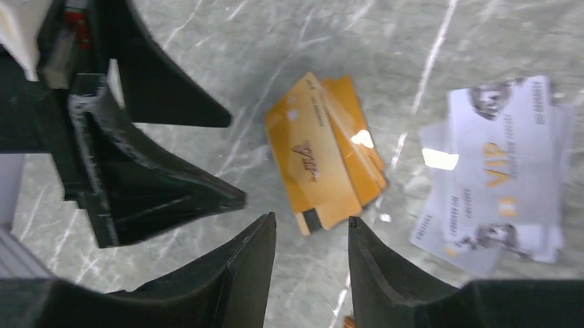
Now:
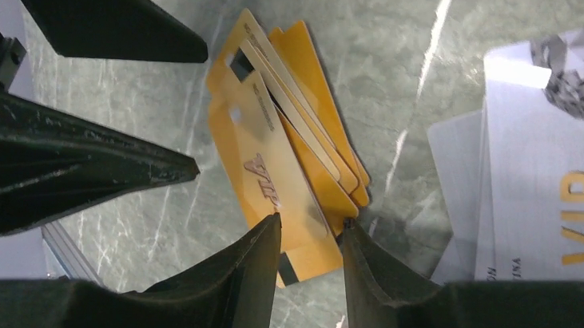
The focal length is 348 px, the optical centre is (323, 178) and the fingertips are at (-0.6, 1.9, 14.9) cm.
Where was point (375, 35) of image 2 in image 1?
[388, 84]
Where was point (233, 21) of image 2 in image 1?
[298, 78]
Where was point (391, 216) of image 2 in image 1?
[395, 183]
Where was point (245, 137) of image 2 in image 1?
[297, 130]
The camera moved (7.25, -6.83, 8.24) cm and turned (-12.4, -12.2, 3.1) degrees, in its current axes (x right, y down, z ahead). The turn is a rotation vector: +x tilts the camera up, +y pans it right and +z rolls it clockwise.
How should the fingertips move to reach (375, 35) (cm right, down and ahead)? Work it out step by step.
In image 1: (388, 84)
Lens distortion: small
Corrected for the turn = (388, 84) rotated by (12.4, 12.2, -3.1) degrees = (471, -20)
Disparity in x = 471 - 375 = 96 px
Pixels from centre = 471 - 323 = 148 px
Depth = (focal length × move right - pixels from centre × move ahead) / disparity = (348 × 7.25 - 148 × 8.24) / 96 = (2523 - 1219.52) / 96 = 1303.48 / 96 = 13.6 cm
Right of the camera = (x - centre x) × depth / focal length = (375 - 323) × 13.6 / 348 = 2.0 cm
Down from the camera = (y - centre y) × depth / focal length = (35 - 178) × 13.6 / 348 = -5.6 cm
From the fingertips = (right, down, depth) - fingertips = (2.0, -5.6, 13.6) - (-0.6, 1.9, 14.9) = (2.6, -7.5, -1.3) cm
Would closing now pinch that exact spot? no
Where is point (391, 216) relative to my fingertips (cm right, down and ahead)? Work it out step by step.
In image 1: (395, 183)
Lens distortion: small
Corrected for the turn = (395, 183) rotated by (12.4, 12.2, -3.1) degrees = (478, 98)
Disparity in y = 98 - 216 = -118 px
Pixels from centre = 98 - 178 = -80 px
Depth = (focal length × move down - pixels from centre × move ahead) / disparity = (348 × (-6.83) - (-80) × 8.24) / (-118) = (-2376.84 - (-659.2)) / (-118) = -1717.64 / (-118) = 14.6 cm
Right of the camera = (x - centre x) × depth / focal length = (391 - 323) × 14.6 / 348 = 2.9 cm
Down from the camera = (y - centre y) × depth / focal length = (216 - 178) × 14.6 / 348 = 1.6 cm
From the fingertips = (right, down, depth) - fingertips = (2.9, 1.6, 14.6) - (-0.6, 1.9, 14.9) = (3.5, -0.3, -0.3) cm
Would closing now pinch that exact spot? maybe
